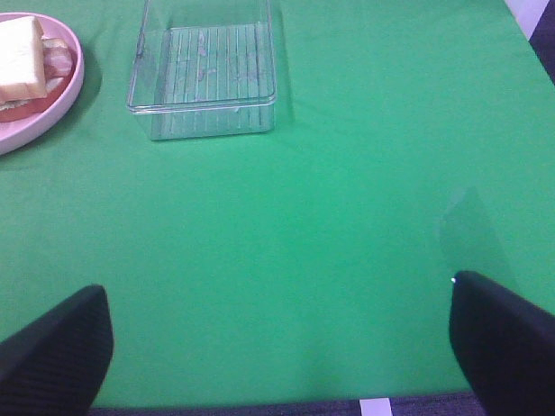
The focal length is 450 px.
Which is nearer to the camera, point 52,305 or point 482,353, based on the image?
point 482,353

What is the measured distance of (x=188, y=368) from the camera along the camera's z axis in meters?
0.317

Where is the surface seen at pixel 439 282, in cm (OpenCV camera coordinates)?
(12.1, 5.5, 34.2)

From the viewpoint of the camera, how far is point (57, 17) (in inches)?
21.40

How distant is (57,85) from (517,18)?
1.640ft

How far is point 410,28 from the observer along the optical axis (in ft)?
1.651

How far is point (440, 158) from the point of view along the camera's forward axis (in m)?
0.404

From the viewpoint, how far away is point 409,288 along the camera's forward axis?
1.116 feet

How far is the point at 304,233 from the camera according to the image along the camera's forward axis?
1.209ft

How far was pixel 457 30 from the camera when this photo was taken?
1.632 feet

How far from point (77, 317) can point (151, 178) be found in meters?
0.315

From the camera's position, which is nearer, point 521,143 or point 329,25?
point 521,143

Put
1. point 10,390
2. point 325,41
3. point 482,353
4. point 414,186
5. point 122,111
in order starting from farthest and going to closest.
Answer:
1. point 325,41
2. point 122,111
3. point 414,186
4. point 482,353
5. point 10,390

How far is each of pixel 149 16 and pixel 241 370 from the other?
37.7 centimetres

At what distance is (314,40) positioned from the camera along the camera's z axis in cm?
50.0

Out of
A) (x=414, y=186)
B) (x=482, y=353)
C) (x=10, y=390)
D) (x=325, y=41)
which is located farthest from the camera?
(x=325, y=41)

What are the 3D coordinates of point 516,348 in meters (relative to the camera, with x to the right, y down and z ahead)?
(0.048, 0.029, 0.094)

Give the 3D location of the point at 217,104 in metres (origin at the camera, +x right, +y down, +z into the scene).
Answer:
(-0.052, -0.090, 0.389)

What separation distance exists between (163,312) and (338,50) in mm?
329

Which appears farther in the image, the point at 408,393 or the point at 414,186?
the point at 414,186

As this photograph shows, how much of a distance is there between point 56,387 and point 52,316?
14mm

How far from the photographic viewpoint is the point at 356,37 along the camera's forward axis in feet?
1.640

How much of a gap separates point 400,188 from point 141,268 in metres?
0.225
